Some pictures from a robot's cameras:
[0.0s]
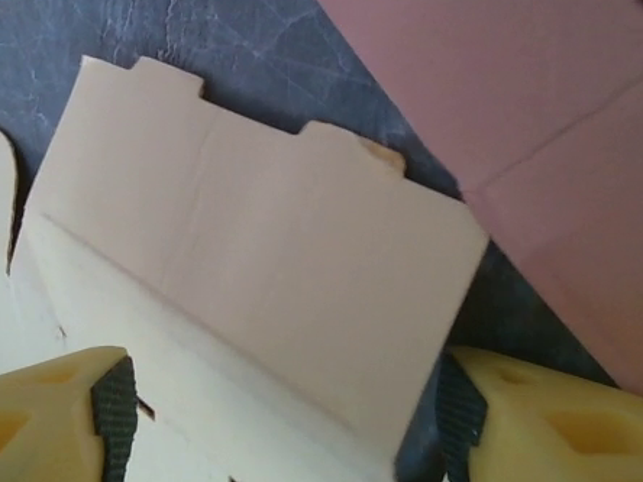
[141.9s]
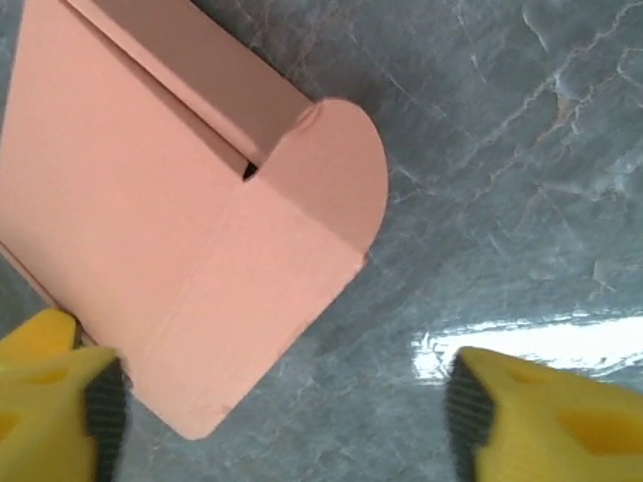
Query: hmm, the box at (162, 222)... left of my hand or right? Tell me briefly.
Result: I'm going with left.
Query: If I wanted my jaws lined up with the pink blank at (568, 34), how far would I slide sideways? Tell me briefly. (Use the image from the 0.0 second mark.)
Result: Just about 0.032 m to the right.
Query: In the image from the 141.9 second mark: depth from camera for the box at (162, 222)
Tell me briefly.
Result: It's roughly 0.189 m from the lens.
